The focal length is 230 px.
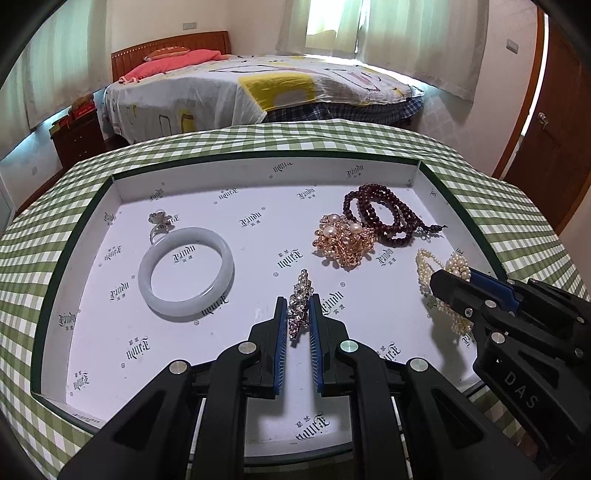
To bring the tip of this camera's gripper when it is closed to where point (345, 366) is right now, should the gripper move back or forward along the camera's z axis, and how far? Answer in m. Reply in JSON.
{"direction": "back", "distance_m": 0.061}

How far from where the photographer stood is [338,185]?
8.60 inches

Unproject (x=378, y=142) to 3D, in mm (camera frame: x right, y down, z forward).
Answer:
(148, -195, 371)

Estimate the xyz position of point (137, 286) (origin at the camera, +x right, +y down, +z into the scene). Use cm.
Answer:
(-11.5, 2.8, 12.9)

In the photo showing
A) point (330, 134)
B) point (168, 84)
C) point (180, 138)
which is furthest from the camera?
point (168, 84)

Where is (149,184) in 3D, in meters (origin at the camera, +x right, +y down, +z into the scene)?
(-0.146, -0.062, 0.181)

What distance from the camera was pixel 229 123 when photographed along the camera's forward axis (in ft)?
1.321

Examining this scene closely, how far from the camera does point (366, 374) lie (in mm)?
60

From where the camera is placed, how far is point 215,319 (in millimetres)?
123

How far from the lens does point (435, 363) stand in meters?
0.112

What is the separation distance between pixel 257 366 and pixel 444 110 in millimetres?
1768

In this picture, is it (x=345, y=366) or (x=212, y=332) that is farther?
(x=212, y=332)

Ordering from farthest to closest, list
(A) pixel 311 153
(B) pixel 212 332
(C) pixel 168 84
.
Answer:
(C) pixel 168 84, (A) pixel 311 153, (B) pixel 212 332

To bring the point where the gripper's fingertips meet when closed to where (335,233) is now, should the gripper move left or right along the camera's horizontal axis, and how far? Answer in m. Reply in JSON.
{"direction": "right", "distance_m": 0.027}

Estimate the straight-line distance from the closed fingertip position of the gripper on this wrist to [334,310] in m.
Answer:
0.023

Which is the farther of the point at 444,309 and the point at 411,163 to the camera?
the point at 411,163

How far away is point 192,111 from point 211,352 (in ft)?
1.926

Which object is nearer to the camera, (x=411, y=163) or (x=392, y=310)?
(x=392, y=310)

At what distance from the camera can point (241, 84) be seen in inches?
13.69

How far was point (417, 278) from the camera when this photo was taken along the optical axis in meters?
0.153

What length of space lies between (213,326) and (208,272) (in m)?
0.039

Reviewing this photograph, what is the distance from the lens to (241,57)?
5.406 feet

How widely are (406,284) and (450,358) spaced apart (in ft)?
0.211

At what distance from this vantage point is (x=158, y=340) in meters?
0.109

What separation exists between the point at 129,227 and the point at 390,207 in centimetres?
24.4

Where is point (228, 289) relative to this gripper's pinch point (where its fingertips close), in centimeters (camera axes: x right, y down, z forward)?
(-4.4, -0.8, 0.7)

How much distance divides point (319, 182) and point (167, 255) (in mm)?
153
